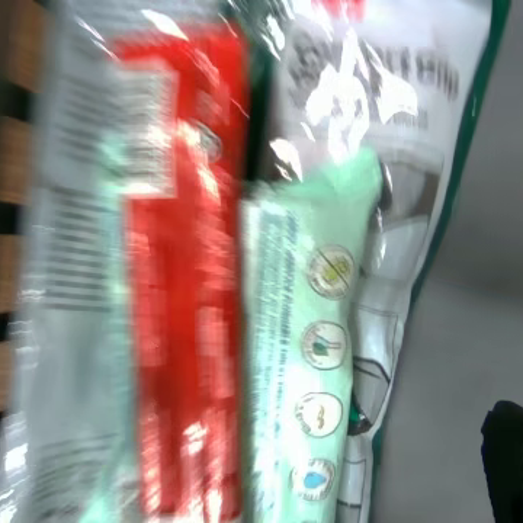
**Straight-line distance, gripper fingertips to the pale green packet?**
Approximately 5.8 cm.

